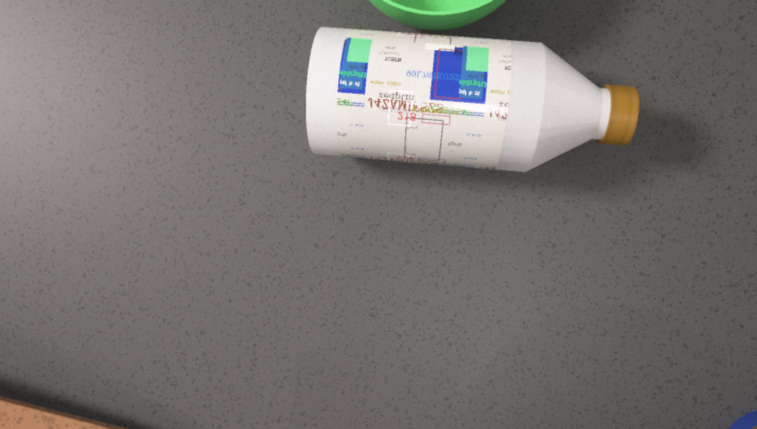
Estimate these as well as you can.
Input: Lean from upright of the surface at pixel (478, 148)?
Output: 40 degrees
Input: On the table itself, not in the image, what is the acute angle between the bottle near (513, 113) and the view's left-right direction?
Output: 5 degrees
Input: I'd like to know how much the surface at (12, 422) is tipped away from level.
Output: 11 degrees
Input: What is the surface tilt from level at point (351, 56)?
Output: 22 degrees
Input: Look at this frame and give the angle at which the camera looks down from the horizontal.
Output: 85 degrees
